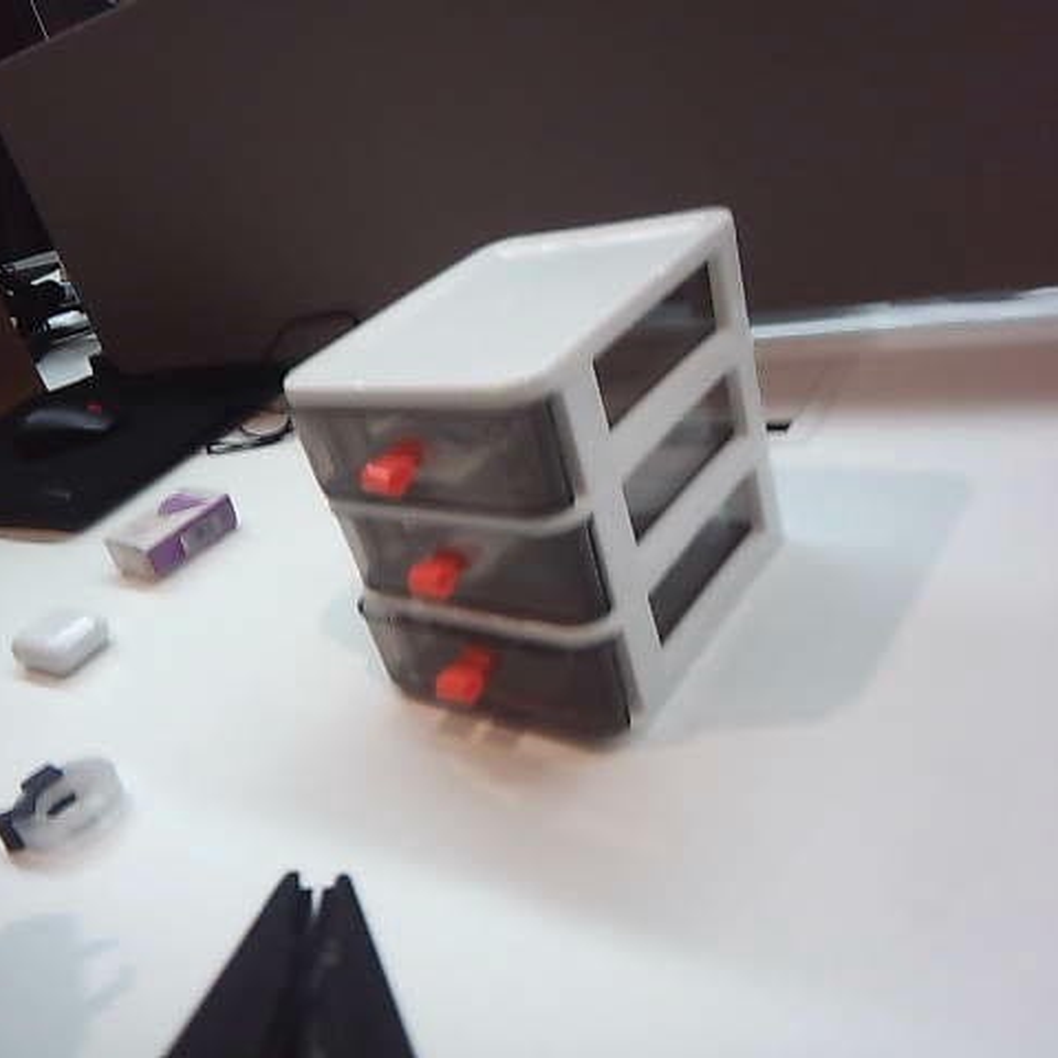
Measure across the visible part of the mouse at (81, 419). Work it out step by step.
Physical span ≈ 9.5 cm
Edge pixels: (18, 437), (118, 409)
Span in the image = √((118 − 18)² + (437 − 409)²) = 104 px
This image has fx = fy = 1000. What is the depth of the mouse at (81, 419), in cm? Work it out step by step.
Distance from the camera = focal length × physical span ÷ span in the image = 1000 × 9.5 ÷ 104 = 91.3 cm
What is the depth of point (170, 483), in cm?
83.6
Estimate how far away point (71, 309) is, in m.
1.62
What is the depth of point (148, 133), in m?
0.90
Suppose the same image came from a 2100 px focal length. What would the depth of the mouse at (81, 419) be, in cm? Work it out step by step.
Distance from the camera = focal length × physical span ÷ span in the image = 2100 × 9.5 ÷ 104 = 191.8 cm
